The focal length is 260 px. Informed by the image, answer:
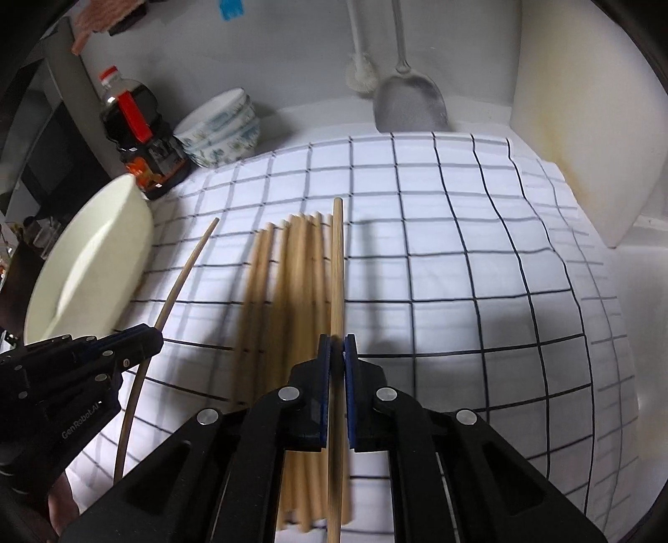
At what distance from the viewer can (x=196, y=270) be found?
22.7 cm

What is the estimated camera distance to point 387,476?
0.382ft

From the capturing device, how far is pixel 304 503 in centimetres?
10.9

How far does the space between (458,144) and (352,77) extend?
185mm

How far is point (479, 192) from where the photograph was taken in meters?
0.22

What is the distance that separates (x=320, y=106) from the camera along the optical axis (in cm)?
32.9

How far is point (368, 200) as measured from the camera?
23.5 centimetres

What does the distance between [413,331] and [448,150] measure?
208 mm

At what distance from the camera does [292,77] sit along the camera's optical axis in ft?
0.95

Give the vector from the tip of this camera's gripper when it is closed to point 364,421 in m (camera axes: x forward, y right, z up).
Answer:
(-0.061, 0.007, -0.004)

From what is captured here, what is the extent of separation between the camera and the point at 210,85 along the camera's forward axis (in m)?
0.28

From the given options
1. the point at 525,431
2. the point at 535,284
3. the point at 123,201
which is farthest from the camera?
the point at 123,201

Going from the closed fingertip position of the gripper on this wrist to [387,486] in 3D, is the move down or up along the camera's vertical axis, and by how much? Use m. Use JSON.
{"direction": "down", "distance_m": 0.079}

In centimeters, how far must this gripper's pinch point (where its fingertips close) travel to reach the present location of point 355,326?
4.5

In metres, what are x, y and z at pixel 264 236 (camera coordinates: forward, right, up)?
(0.231, -0.067, 0.046)

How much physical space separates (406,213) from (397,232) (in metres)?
0.03

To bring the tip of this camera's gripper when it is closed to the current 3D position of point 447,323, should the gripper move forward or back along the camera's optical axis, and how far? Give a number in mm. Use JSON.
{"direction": "forward", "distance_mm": 31}

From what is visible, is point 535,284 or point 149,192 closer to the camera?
point 535,284

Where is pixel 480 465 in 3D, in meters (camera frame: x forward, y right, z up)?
(0.043, 0.035, -0.044)

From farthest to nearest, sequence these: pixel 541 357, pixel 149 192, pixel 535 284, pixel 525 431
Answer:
1. pixel 149 192
2. pixel 535 284
3. pixel 541 357
4. pixel 525 431

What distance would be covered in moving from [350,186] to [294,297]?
0.435 ft

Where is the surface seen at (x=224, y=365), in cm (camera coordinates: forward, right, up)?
(17.1, -8.2, -5.9)

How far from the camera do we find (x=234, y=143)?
0.919 ft

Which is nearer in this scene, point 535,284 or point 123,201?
point 535,284

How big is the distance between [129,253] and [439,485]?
30.5cm

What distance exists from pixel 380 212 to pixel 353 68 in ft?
0.80
